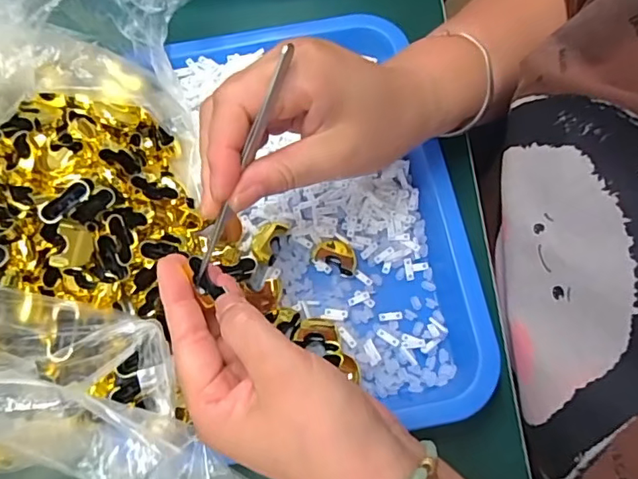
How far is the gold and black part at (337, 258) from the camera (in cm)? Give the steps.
Edge pixels: (314, 246), (357, 265)
Real size parallel to the image plane ≈ 3.0 cm
Apparent size = √((357 − 314)² + (265 − 246)²) = 47 px
Focal length ≈ 530 px
Depth = focal length × real size ÷ apparent size = 530 × 3.0 ÷ 47 = 33.8 cm
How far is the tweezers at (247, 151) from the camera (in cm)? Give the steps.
Edge pixels: (291, 44), (197, 284)
Real size parallel to the image plane ≈ 12.3 cm
Apparent size = √((291 − 197)² + (284 − 44)²) = 258 px
Depth = focal length × real size ÷ apparent size = 530 × 12.3 ÷ 258 = 25.3 cm
